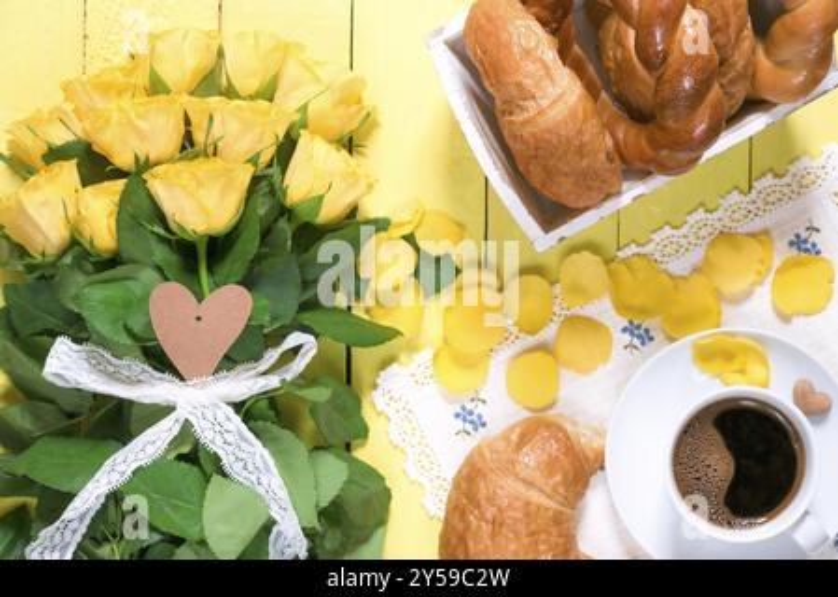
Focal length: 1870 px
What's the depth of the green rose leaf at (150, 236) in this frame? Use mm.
1077 millimeters
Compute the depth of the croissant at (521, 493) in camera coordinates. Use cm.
112.4 centimeters
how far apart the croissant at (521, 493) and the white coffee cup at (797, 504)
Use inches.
6.4 inches
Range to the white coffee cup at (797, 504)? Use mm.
1096 millimeters
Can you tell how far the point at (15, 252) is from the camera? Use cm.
113.3 centimeters
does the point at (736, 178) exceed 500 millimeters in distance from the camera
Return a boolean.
True
